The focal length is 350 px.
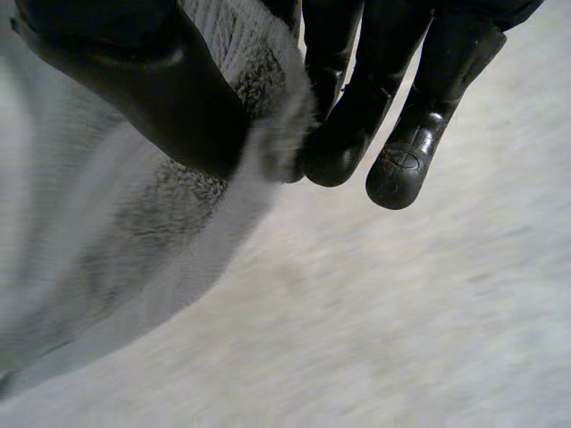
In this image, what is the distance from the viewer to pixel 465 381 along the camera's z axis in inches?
21.38

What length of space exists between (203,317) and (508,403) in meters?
0.49

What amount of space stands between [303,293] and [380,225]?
0.17 meters

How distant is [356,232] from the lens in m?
0.57

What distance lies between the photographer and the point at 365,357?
0.53 m

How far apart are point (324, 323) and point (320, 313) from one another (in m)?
0.02

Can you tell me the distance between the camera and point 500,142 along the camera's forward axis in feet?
2.16

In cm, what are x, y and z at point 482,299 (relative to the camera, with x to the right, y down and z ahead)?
(32.7, 14.2, 58.2)

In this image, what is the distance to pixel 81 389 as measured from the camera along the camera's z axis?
0.45 m

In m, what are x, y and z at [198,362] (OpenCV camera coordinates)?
(-0.120, 0.205, 0.485)

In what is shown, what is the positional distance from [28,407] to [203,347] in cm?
22.2

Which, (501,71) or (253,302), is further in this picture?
(501,71)

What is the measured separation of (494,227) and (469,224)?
0.05 meters

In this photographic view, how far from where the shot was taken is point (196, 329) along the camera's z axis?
495 mm

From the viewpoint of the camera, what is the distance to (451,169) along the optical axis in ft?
2.07

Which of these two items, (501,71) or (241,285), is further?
(501,71)

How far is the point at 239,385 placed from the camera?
486 millimetres

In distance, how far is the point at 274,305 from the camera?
1.716 ft

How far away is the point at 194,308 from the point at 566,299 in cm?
62.1

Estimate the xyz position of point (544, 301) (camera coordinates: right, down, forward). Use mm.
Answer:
(441, 149, 598)
